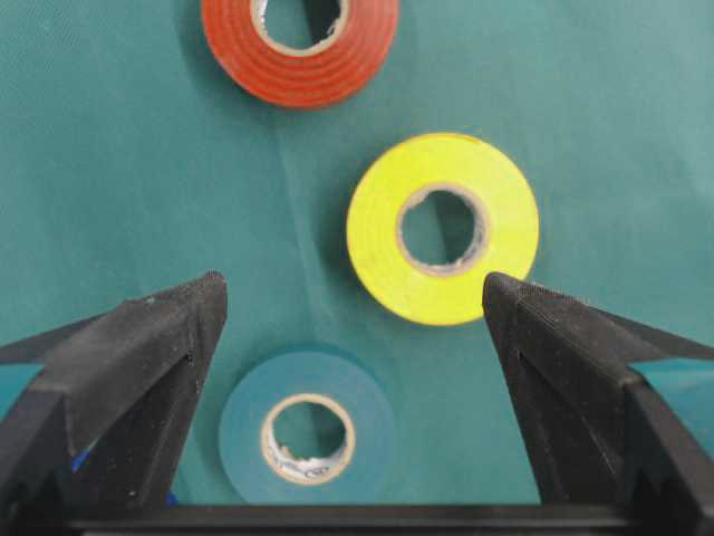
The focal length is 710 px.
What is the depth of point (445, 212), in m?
0.295
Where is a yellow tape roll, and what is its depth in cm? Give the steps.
Location: (440, 295)
Edges: (370, 292), (511, 162)
Apparent span = √((511 − 370)² + (292 − 162)²) = 192 px
Actual span ≈ 7.4 cm
Distance from the camera = focal length × actual span ÷ apparent span = 710 × 7.4 ÷ 192 = 27.4 cm
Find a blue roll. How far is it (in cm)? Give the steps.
Location: (261, 468)
Edges: (220, 426), (394, 426)
Apparent span = 394 − 220 = 174 px
Actual span ≈ 7.0 cm
Distance from the camera = focal length × actual span ÷ apparent span = 710 × 7.0 ÷ 174 = 28.6 cm
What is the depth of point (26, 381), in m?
0.094
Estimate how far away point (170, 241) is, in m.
0.296
